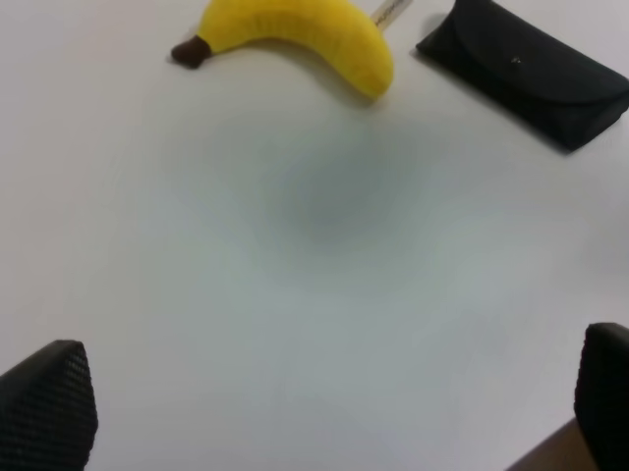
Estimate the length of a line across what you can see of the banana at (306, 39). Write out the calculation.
Real size ~ 16.0 cm
Edges: (201, 22), (390, 54)
Size in pixels = sqrt((390 - 201)**2 + (54 - 22)**2) = 192 px
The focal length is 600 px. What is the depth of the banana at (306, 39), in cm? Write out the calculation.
Depth = focal length * real size / size in pixels = 600 * 16.0 / 192 = 50.0 cm
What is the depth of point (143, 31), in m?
0.531
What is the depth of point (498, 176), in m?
0.467
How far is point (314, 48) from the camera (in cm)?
51.7
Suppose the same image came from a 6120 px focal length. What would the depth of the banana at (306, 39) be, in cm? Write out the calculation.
Depth = focal length * real size / size in pixels = 6120 * 16.0 / 192 = 510.0 cm
